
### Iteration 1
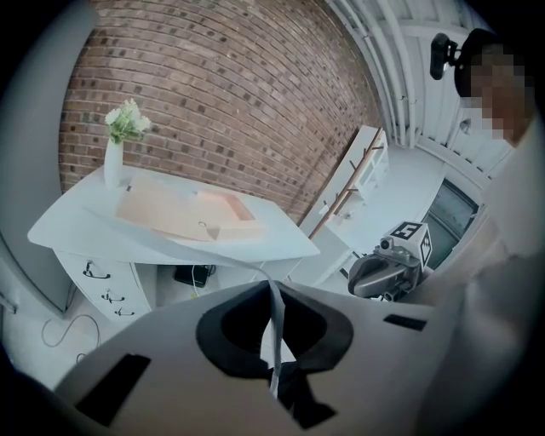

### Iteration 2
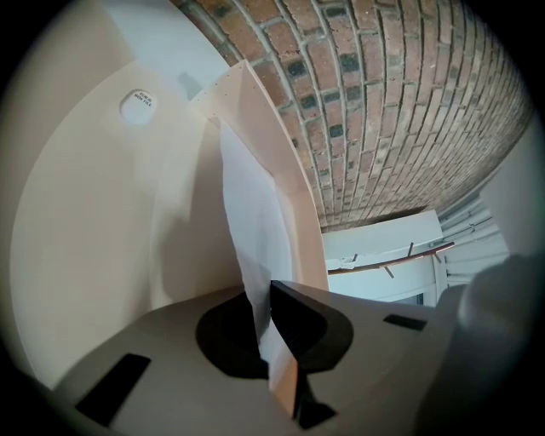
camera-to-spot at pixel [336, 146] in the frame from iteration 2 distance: 358 mm
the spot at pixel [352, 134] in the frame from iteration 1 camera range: 1121 mm
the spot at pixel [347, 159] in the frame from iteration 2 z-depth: 405 mm
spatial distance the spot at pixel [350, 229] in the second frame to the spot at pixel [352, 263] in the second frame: 423 mm
